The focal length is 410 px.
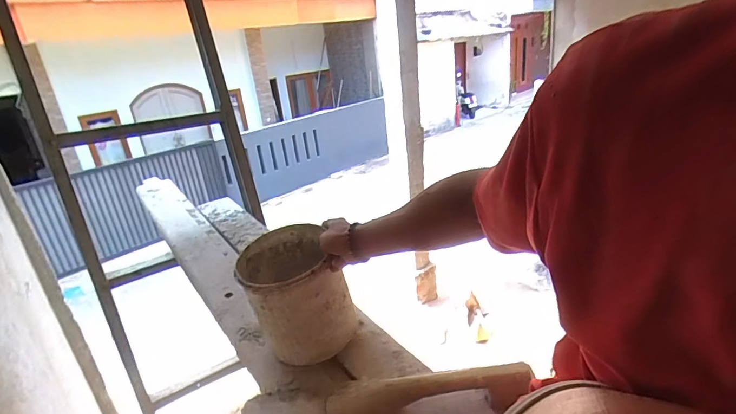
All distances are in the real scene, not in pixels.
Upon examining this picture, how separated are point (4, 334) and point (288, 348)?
1172 millimetres

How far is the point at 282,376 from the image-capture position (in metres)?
0.736

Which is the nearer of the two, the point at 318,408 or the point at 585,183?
the point at 585,183

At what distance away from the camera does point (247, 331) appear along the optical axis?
2.805 feet

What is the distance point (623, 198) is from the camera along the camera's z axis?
0.202 m

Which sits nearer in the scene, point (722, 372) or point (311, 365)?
point (722, 372)

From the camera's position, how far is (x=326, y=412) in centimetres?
64.5

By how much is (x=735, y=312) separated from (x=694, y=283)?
1.7 centimetres

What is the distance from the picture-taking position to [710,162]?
0.175m

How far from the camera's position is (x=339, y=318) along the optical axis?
73.3 centimetres

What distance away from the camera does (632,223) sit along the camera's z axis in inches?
7.88

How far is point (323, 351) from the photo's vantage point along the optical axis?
0.740m

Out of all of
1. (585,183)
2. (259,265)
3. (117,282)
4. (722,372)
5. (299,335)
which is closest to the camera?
(722,372)

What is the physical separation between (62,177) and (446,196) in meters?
1.144

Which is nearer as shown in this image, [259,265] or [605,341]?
[605,341]

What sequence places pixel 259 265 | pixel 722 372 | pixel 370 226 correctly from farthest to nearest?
pixel 259 265, pixel 370 226, pixel 722 372

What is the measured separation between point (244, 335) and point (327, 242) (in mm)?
334

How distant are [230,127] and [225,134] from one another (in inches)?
2.56

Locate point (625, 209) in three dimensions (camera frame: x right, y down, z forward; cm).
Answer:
(12.6, 0.1, 20.2)

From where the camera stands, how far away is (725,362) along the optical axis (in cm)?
17.4

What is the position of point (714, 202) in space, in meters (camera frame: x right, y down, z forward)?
(0.144, -0.002, 0.172)

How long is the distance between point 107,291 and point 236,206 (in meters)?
0.462

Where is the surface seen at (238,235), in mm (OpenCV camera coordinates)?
(-392, 88, 1256)
